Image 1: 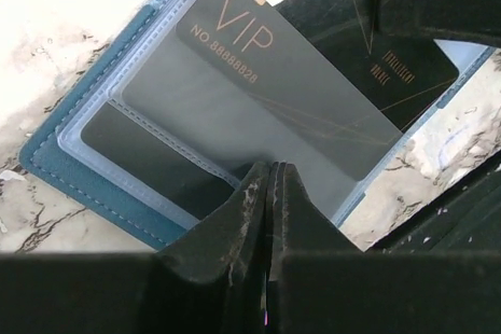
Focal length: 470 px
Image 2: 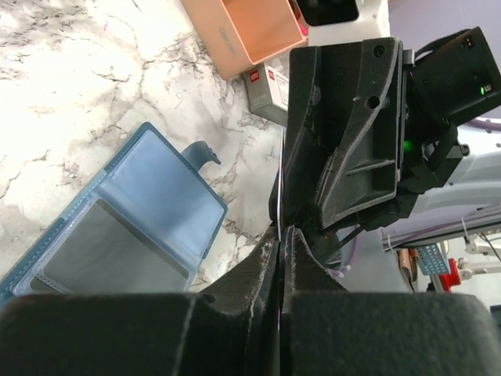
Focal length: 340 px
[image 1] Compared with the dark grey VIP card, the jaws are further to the right in the image.
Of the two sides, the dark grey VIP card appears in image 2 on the left.
